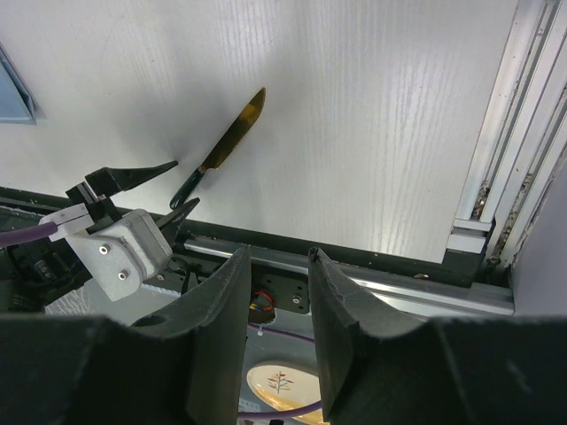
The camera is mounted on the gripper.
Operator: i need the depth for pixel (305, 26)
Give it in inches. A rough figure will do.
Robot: ~10 inches
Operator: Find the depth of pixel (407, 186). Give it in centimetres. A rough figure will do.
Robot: ~30 centimetres
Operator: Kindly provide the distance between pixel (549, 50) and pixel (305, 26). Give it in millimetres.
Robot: ~163 millimetres
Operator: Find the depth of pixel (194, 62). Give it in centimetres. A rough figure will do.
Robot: ~29 centimetres
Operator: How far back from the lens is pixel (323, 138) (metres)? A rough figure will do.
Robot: ~0.30 metres
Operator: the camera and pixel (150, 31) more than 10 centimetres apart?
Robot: yes
